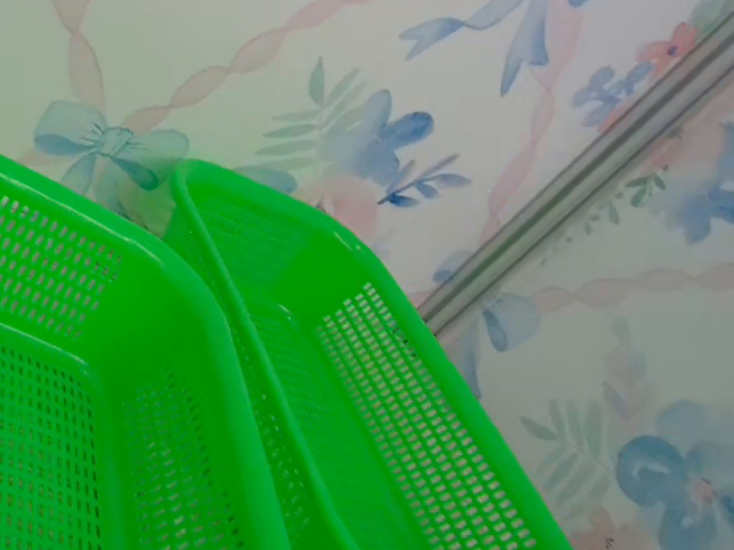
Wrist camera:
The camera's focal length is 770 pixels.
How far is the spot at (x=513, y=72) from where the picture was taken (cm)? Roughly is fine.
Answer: ~80 cm
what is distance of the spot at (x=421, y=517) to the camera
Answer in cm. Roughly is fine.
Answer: ~69 cm
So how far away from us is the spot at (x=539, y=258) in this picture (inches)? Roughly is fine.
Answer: ~38 in
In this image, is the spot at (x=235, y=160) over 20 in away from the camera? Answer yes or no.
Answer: yes
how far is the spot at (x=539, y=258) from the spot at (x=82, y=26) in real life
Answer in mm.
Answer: ~597 mm
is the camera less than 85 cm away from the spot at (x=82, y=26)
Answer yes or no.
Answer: yes
